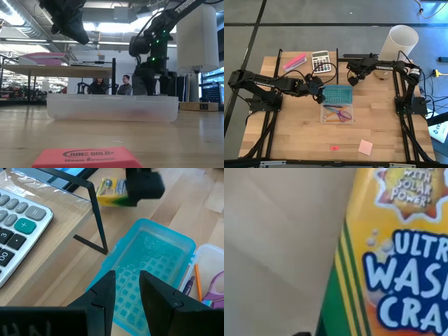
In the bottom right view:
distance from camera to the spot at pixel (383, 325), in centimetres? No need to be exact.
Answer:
Roughly 9 centimetres from the viewpoint.
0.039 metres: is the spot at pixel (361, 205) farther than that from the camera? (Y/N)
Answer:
Y.
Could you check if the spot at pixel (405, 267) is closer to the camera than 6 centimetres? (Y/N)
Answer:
N.
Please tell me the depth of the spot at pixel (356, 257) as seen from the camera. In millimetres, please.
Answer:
89 millimetres.
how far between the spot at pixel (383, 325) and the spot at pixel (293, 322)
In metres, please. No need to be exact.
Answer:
About 0.08 metres, straight-line.
